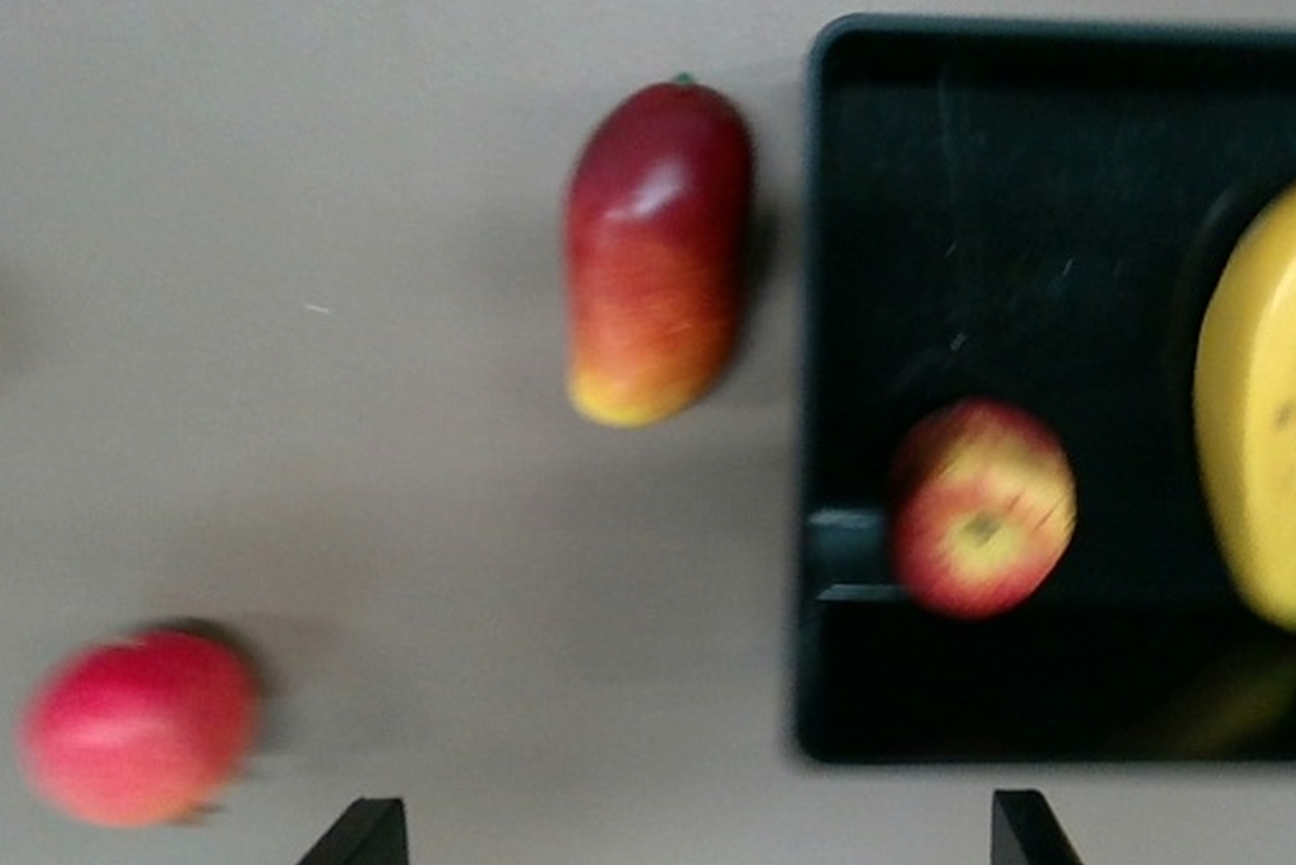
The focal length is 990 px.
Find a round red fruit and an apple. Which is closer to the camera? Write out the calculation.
Round red fruit: at (139, 723), depth ≈ 38.4 cm
Apple: at (983, 511), depth ≈ 34.2 cm
Comparison: 34.2 < 38.4
Answer: apple
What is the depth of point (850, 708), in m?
0.365
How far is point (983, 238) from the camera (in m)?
0.373
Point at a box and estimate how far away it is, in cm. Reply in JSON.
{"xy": [1016, 202], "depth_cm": 36.8}
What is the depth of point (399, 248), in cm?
37.1
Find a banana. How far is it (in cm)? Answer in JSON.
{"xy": [1276, 406], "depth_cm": 35.7}
